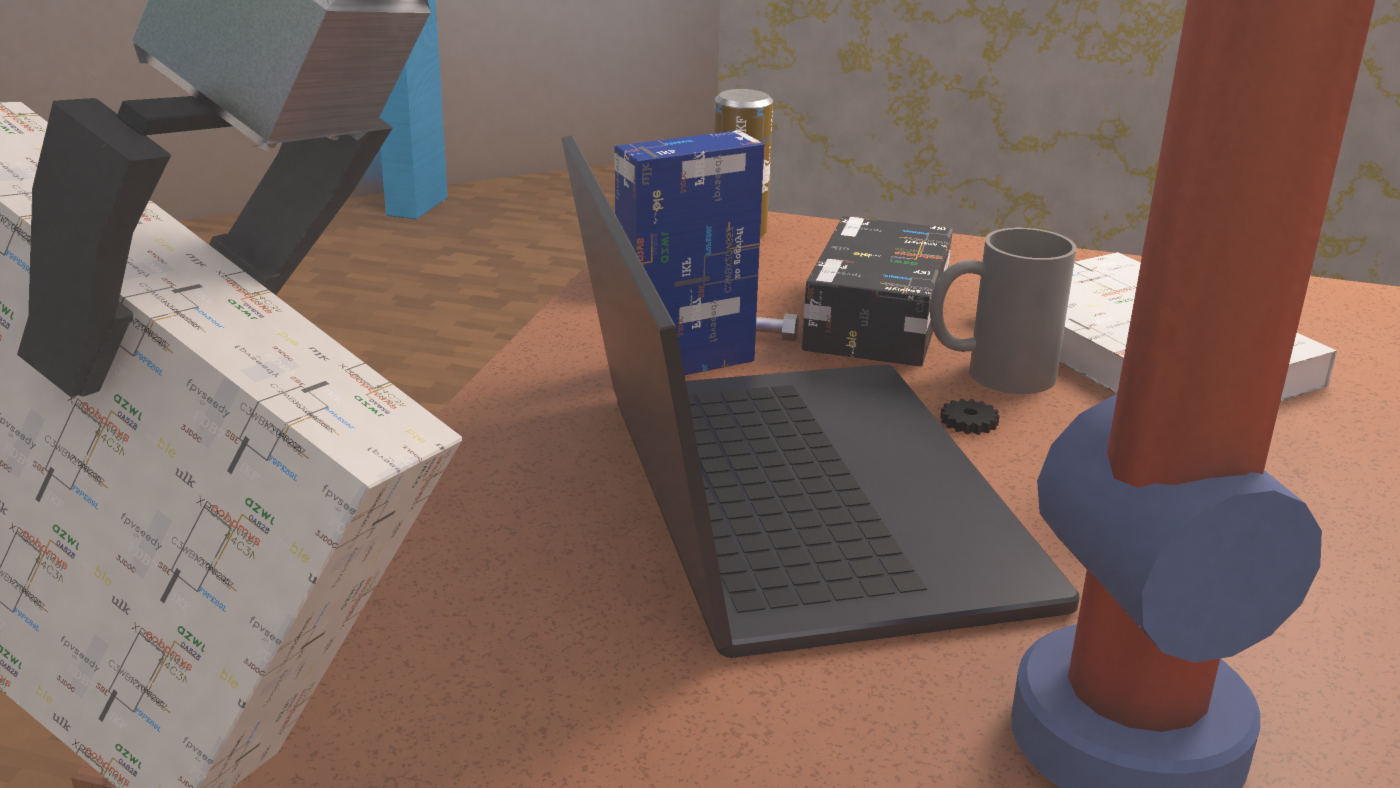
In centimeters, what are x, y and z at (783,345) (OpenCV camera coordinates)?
(6.6, -3.8, 111.7)

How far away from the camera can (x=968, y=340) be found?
1062mm

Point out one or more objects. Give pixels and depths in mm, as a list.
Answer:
- laptop (805, 484): 898 mm
- mug (1014, 309): 1022 mm

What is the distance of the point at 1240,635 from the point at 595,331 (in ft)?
2.047

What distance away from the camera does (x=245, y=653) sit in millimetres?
460

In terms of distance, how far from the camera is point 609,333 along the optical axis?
935 mm

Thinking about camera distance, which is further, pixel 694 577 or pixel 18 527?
pixel 694 577

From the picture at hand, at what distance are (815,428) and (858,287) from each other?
156mm

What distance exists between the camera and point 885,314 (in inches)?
42.38

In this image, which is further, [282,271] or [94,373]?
[282,271]

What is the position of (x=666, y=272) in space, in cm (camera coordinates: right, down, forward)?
(-2.4, -8.8, 101.8)

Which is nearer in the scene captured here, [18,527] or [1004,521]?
[18,527]

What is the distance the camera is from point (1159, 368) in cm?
58.8

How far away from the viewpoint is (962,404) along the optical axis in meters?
1.015

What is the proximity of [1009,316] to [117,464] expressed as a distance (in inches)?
27.82

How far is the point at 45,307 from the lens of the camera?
428 mm

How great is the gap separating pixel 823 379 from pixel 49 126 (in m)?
0.704

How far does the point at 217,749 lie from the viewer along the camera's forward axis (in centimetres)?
47.3
